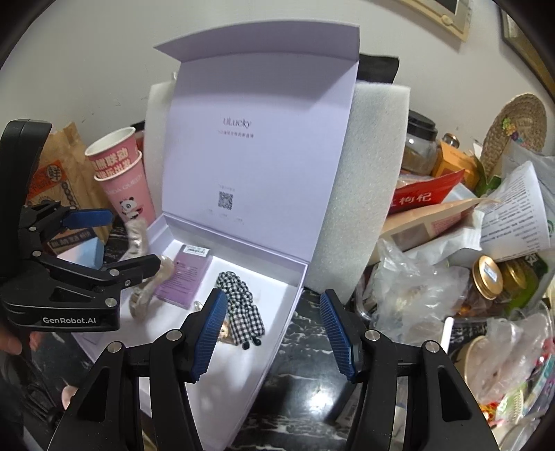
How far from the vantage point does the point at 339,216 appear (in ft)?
0.68

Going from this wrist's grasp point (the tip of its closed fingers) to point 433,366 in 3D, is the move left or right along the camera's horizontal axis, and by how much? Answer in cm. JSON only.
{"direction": "right", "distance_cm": 5.7}

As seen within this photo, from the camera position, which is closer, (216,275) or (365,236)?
(365,236)

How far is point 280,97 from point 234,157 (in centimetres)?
8.3

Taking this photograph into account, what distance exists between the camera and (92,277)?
0.295ft

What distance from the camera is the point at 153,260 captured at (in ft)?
0.48

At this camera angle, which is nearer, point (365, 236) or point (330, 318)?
point (330, 318)

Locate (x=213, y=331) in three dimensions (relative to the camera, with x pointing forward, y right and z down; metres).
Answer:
(0.092, -0.029, 0.045)

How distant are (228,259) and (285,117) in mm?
202

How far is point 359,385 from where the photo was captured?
0.18 meters

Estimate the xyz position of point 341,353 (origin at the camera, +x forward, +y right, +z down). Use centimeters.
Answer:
(7.7, 2.8, 4.9)

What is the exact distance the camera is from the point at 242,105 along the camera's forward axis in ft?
0.65

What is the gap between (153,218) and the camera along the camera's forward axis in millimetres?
342

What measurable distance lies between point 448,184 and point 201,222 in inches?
12.06

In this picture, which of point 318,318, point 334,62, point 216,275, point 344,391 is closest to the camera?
point 334,62

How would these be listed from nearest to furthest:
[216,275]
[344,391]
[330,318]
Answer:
[330,318] < [344,391] < [216,275]

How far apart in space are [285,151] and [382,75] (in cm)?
12.6

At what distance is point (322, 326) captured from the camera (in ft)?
0.81

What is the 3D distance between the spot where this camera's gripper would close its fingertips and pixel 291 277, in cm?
13.9

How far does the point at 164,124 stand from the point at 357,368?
33.0 cm

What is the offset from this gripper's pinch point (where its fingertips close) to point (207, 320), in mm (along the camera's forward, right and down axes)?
(-41, -31, 1)

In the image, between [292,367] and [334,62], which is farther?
[292,367]

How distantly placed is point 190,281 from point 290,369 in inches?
6.60

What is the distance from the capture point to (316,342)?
232mm

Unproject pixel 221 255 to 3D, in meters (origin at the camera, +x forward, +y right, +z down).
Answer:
(0.300, -0.075, 0.027)

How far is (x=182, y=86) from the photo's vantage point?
21.0 cm

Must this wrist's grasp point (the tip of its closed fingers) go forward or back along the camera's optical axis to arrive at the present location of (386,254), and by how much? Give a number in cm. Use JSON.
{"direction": "forward", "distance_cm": 3.2}
